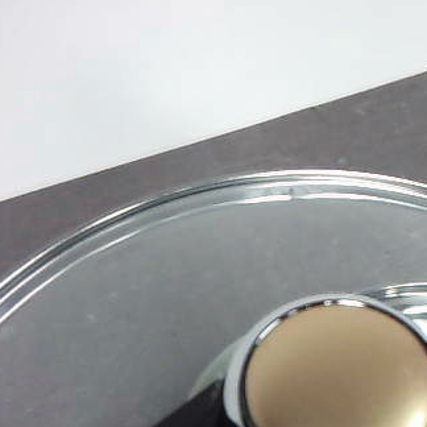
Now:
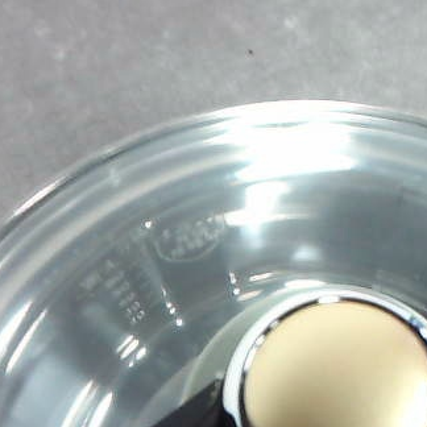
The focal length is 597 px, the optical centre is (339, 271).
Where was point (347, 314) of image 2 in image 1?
moved
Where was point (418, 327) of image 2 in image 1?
moved
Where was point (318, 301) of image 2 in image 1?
moved
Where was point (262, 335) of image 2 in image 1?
moved
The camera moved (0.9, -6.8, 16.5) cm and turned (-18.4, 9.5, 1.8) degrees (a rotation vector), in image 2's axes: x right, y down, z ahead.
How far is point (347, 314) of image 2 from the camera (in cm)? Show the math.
Same point in image 1: it moved, so can't triangulate
Depth by eye ≈ 11.1 cm
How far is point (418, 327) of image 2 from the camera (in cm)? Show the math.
Same point in image 1: it moved, so can't triangulate
Depth by eye ≈ 11.2 cm
